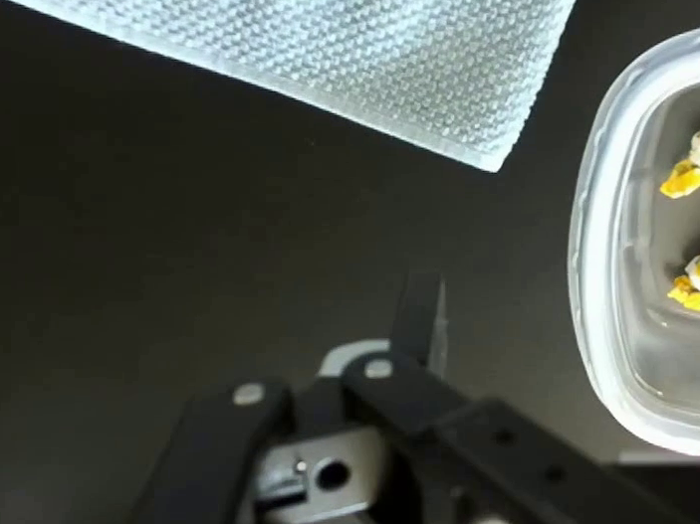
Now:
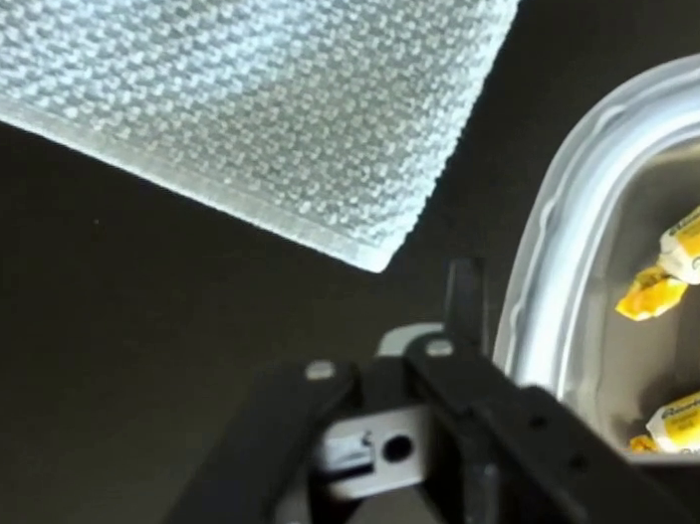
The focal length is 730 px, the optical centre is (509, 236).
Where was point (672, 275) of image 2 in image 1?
[698, 166]
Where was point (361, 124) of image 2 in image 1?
[478, 74]
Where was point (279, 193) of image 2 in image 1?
[428, 123]
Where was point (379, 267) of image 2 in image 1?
[495, 169]
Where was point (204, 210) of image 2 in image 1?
[382, 135]
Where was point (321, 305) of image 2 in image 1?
[458, 193]
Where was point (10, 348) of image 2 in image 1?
[268, 226]
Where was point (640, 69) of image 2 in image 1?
[672, 19]
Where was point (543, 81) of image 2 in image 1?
[602, 33]
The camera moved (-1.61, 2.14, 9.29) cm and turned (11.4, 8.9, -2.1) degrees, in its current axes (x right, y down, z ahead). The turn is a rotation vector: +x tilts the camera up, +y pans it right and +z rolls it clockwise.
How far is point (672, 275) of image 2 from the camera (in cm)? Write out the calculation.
In image 1: (698, 166)
Lens distortion: small
With the camera's turn undone = (698, 166) rotated by (-11.4, -8.9, 2.1) degrees = (580, 317)
Disparity in x = 580 - 672 = -92 px
Pixels from centre = 580 - 509 = 71 px
Depth = (focal length * move right - pixels from centre * move ahead) / disparity = (730 * (-1.61) - 71 * 9.29) / (-92) = (-1175.3 - 659.59) / (-92) = -1834.89 / (-92) = 19.9 cm
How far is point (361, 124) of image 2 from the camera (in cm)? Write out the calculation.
In image 1: (478, 74)
Lens distortion: small
With the camera's turn undone = (478, 74) rotated by (-11.4, -8.9, 2.1) degrees = (368, 217)
Disparity in y = 217 - 124 = 93 px
Pixels from centre = 217 - 236 = -19 px
Depth = (focal length * move down - pixels from centre * move ahead) / disparity = (730 * 2.14 - (-19) * 9.29) / 93 = (1562.2 - (-176.51)) / 93 = 1738.71 / 93 = 18.7 cm
